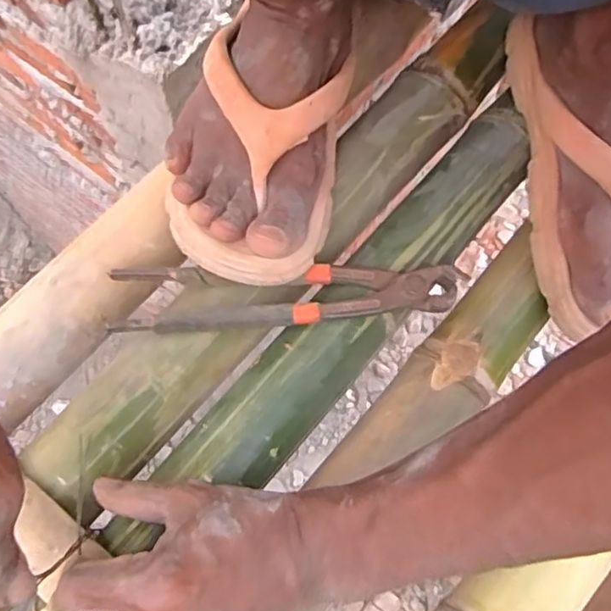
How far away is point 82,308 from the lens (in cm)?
40.5

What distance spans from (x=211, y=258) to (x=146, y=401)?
0.322 ft

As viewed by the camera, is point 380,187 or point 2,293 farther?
point 2,293

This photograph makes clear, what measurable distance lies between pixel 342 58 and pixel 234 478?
0.278 m

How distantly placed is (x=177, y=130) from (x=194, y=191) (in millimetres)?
45

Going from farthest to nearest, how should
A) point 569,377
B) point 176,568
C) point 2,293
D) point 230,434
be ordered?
point 2,293 → point 230,434 → point 176,568 → point 569,377

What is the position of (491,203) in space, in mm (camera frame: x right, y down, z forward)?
(133, -73, 440)

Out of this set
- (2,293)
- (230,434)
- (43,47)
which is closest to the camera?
(230,434)

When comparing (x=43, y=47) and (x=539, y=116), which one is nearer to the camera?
(x=539, y=116)

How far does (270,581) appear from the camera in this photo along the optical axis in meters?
0.294

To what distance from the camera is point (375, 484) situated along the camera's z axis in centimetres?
28.2

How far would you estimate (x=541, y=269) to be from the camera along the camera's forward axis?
1.349 feet

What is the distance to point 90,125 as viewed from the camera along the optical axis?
85.6 cm

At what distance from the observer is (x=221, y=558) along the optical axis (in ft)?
0.951

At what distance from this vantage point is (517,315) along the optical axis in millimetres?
411

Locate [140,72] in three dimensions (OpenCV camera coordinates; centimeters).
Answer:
(-16.3, -23.0, 60.5)

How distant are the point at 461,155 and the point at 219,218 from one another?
18.5 cm

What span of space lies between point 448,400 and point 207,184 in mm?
208

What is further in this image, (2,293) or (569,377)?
(2,293)

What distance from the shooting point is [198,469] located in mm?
367

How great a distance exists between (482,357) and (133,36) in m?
0.455

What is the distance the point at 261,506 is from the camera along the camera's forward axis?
31.1 cm

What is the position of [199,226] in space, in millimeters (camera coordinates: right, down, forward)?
(-66, -49, 382)
